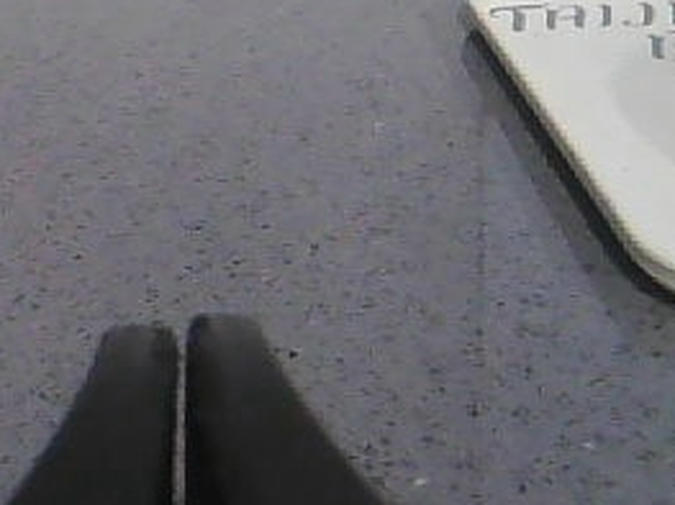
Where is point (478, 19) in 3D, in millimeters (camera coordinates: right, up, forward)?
(58, 95, 519)

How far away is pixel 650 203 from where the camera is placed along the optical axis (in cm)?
40.2

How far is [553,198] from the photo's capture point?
406 mm

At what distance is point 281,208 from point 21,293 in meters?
0.09

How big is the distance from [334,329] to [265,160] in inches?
4.06

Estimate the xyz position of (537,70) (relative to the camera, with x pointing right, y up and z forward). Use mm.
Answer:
(76, 70, 491)

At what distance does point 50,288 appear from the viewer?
0.35m

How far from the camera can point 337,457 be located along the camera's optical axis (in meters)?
0.09

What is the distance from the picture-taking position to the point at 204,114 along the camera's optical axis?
45.5 centimetres

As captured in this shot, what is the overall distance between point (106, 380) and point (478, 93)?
0.39m

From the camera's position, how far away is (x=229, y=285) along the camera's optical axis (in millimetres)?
352

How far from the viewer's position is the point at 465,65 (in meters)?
0.50

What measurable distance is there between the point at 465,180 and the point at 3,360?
0.543 feet

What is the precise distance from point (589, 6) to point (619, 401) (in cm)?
28.4

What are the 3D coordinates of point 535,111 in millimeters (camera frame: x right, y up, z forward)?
(68, 49, 450)

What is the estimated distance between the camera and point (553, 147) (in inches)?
17.30

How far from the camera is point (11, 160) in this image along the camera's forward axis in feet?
1.37

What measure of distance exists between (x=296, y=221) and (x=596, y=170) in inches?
3.97
